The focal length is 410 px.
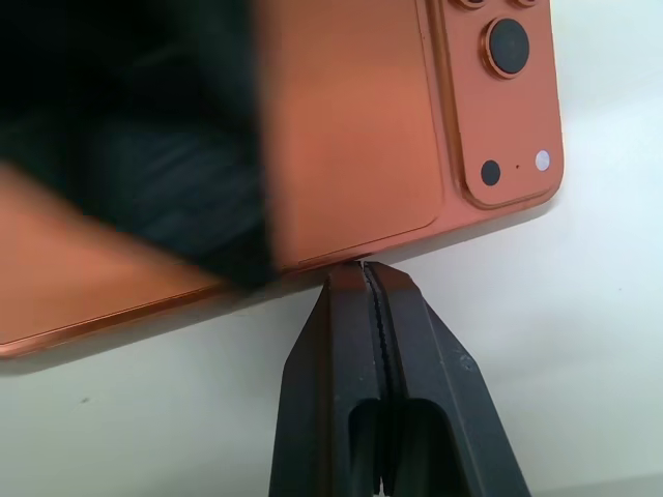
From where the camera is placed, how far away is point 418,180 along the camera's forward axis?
95mm

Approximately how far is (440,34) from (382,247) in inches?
2.05

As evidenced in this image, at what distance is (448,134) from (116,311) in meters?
0.082

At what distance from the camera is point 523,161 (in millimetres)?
104

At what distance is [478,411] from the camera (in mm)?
58

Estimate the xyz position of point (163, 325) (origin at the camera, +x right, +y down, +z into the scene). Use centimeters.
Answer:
(-3.7, 1.8, 9.3)

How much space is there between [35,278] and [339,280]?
5.6 cm

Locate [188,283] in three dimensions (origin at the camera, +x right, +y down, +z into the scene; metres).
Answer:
(-0.027, 0.007, 0.081)

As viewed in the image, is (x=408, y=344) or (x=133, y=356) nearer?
(x=408, y=344)

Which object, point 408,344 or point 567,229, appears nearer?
point 408,344

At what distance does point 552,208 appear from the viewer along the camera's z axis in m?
0.121

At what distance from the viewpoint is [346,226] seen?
3.51 inches

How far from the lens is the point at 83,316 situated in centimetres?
7.6

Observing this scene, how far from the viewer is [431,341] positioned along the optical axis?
6.5cm

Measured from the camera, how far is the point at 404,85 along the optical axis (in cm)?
9.3

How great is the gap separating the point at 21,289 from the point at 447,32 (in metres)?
0.104

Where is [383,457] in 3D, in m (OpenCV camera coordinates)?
(0.009, 0.032, 0.062)

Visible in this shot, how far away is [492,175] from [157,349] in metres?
0.089

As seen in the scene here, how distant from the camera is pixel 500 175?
101 mm

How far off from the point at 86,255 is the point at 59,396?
0.110 feet
